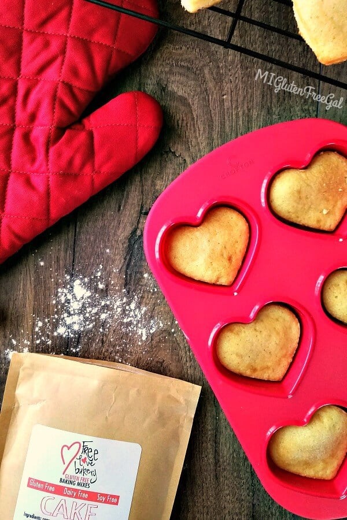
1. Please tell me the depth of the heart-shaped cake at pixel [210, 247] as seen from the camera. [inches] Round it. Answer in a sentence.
Measured from the camera, the heart-shaped cake at pixel [210, 247] is 20 inches away.
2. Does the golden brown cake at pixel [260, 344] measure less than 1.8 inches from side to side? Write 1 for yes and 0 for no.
0
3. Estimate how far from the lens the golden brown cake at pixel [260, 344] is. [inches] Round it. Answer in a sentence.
The scene depth at the golden brown cake at pixel [260, 344] is 21 inches.
